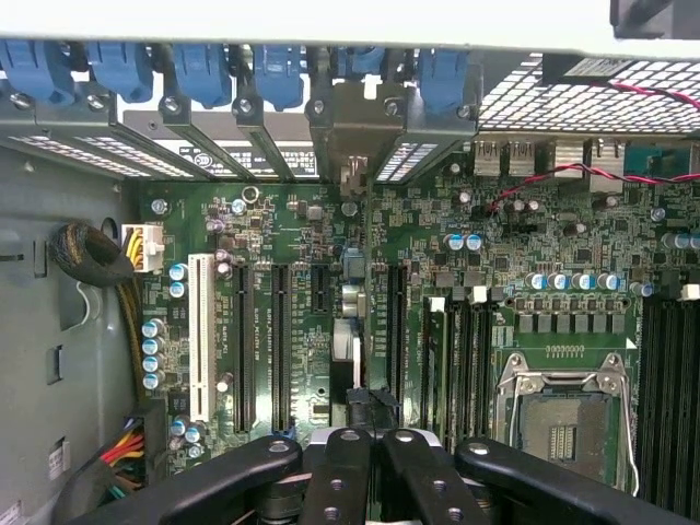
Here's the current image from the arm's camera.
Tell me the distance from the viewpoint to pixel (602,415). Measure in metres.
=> ~0.240 m
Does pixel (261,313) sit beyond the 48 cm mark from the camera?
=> nope
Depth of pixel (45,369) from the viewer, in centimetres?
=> ~16.5 cm
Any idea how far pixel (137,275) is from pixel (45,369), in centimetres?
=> ~7.0 cm
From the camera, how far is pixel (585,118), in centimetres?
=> ~17.6 cm
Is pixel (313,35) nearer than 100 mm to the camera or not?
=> yep
